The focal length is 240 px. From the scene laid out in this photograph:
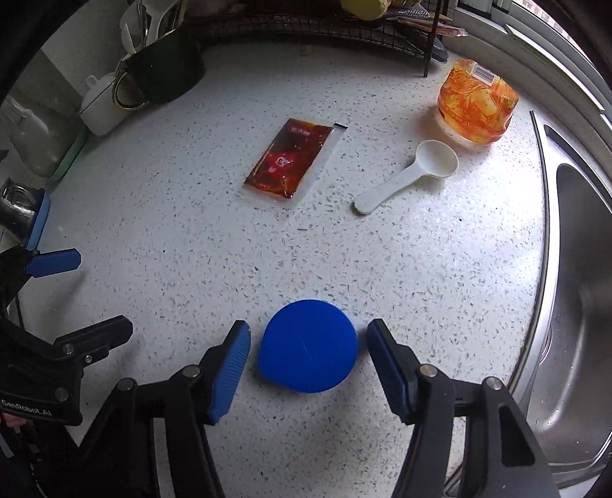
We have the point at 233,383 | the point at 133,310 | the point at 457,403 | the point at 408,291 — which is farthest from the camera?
the point at 133,310

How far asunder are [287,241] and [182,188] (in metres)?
0.110

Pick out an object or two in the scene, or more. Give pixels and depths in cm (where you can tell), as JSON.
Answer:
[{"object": "speckled white counter", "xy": [189, 250], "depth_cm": 16.0}, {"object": "spoon", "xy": [407, 174], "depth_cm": 14.8}, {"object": "orange wrapper", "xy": [476, 103], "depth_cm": 12.0}, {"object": "lid", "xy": [308, 345], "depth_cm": 10.6}, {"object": "sink", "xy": [579, 269]}, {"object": "sauce packet", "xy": [289, 163], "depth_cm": 16.9}]

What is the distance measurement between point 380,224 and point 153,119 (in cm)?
30.7

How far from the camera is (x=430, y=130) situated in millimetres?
168

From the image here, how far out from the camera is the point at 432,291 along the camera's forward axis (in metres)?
0.129

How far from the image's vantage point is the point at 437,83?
189 mm

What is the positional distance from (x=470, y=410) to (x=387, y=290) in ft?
0.285

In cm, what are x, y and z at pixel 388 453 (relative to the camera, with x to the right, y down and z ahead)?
(5.2, 12.8, 10.1)

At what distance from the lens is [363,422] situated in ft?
0.364

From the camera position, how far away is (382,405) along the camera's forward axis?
113 mm

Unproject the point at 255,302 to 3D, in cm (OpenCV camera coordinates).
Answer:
(-3.1, 3.3, 14.2)

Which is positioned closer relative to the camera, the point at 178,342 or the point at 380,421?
the point at 380,421

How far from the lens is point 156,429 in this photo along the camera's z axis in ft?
0.389

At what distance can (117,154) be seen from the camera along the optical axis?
8.80 inches

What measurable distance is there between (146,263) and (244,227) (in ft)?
0.303

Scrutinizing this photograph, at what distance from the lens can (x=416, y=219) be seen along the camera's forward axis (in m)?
0.145

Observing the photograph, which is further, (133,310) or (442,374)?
(133,310)
